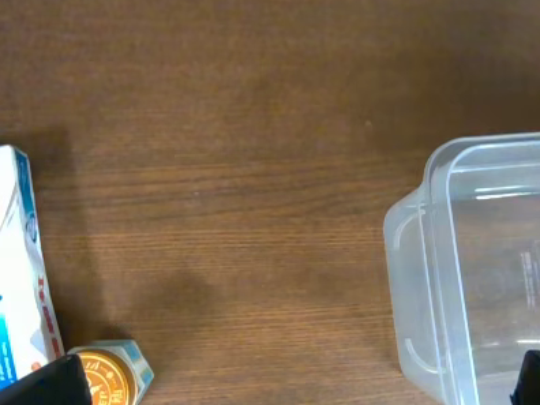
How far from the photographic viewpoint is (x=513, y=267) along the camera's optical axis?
0.273m

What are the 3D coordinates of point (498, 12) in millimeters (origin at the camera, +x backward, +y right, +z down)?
(-310, 165, -137)

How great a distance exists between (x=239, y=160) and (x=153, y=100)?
6.4cm

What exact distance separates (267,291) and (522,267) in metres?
0.166

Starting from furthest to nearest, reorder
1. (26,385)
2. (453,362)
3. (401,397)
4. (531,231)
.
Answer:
(531,231)
(401,397)
(453,362)
(26,385)

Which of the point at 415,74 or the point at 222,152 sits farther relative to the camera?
the point at 415,74

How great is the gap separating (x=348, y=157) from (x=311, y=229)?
53mm

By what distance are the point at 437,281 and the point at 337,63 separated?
0.178 meters

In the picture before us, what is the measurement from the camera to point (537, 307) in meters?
0.268

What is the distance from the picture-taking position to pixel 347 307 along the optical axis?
26.1 cm

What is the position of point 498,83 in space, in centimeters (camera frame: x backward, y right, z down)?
(-29.9, 15.9, -8.3)

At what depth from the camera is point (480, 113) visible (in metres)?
0.293

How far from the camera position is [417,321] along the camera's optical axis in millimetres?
255

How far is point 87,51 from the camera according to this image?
0.282 metres

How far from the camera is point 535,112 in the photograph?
0.297 metres

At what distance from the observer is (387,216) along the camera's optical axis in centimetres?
27.4

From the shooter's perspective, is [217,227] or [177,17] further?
[177,17]

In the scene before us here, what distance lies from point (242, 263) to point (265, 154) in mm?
68

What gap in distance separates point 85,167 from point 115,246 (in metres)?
0.050

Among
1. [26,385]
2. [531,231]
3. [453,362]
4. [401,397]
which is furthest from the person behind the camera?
[531,231]

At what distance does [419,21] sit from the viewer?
0.304m

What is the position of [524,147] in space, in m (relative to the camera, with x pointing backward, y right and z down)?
(-0.187, 0.112, -0.024)

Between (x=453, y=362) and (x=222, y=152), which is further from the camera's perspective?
(x=222, y=152)
